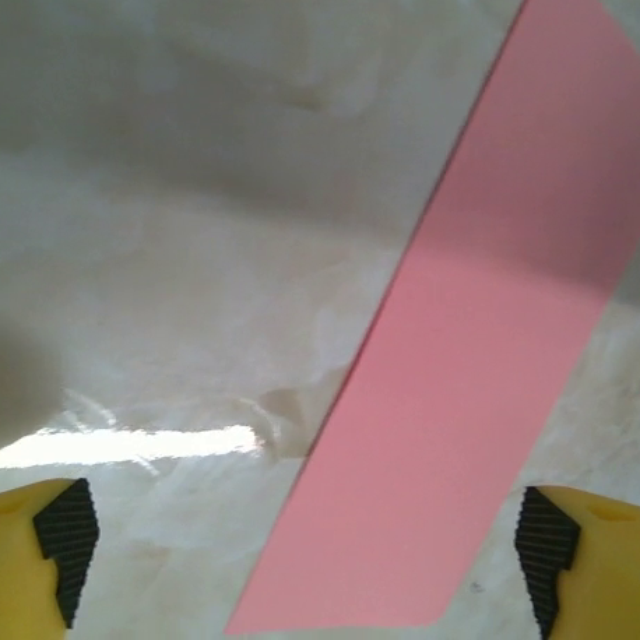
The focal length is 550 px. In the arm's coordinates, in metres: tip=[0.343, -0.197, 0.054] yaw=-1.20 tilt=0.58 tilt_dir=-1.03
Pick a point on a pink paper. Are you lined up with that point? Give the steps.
Pink paper: pixel (577, 140)
Going straight down, the gripper lands at: (211, 407)
Offset right in the image ~ 0.117 m
Offset up in the image ~ 0.055 m
Image right, in the arm's axes = (cos(yaw), sin(yaw)) = (cos(-1.20), sin(-1.20)) = (0.362, -0.932)
Image up, in the arm's axes = (-sin(yaw), cos(yaw)) = (0.932, 0.362)
Move = offset right * image right + offset up * image up = 0.117 * (0.362, -0.932) + 0.055 * (0.932, 0.362) = (0.094, -0.089) m
Target = tip + move = (0.343, -0.197) + (0.094, -0.089) = (0.437, -0.286) m
Length of the move = sqrt(0.094**2 + (-0.089)**2) = 0.129 m
Lined up (within 0.02 m)? 0.129 >= 0.02, so no
